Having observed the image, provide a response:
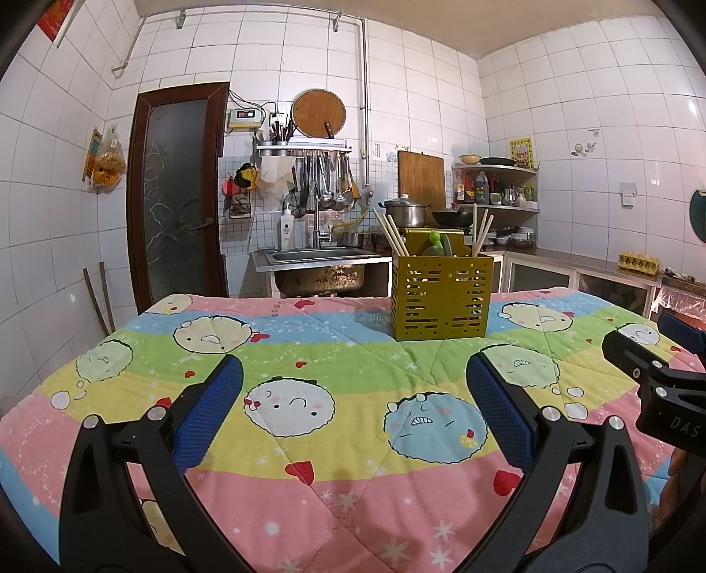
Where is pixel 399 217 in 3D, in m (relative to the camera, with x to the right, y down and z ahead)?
(0.266, -0.361, 1.512)

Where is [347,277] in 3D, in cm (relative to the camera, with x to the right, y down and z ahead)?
(-2.5, -1.6, 130.8)

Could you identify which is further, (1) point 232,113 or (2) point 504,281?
(2) point 504,281

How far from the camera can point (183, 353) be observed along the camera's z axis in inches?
12.66

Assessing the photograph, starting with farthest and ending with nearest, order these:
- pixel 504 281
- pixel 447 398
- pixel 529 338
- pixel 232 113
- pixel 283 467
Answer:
1. pixel 504 281
2. pixel 232 113
3. pixel 529 338
4. pixel 447 398
5. pixel 283 467

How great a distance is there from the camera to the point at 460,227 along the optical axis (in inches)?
64.99

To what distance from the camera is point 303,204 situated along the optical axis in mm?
1586

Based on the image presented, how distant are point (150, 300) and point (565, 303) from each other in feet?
6.563

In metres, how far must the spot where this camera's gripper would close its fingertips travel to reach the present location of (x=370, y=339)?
0.278

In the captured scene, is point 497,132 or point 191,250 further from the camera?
point 497,132

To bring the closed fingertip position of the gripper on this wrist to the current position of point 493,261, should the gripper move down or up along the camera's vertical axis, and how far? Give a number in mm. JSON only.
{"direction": "up", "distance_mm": 64}

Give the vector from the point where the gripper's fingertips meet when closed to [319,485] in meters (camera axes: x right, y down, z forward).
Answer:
(-0.024, 0.115, 0.026)

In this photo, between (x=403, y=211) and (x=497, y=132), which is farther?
(x=497, y=132)

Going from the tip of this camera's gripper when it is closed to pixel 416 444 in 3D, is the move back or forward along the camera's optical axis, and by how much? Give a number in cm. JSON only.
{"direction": "forward", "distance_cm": 6.6}

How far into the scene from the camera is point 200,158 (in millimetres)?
1352

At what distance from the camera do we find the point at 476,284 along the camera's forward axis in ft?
1.269

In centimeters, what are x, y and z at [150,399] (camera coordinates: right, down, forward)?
(-22.3, 13.1, 21.6)

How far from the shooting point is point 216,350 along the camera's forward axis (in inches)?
13.67

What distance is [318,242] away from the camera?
5.436ft

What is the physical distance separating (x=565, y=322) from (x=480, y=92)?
107.86 inches

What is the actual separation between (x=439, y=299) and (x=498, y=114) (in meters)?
2.573

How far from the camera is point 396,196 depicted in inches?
74.59

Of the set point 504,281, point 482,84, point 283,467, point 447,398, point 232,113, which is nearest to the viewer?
point 283,467

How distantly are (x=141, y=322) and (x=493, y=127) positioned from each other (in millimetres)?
2884

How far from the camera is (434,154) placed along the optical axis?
77.12 inches

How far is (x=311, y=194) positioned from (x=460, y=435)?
1.558 metres

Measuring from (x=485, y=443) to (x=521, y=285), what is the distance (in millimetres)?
1690
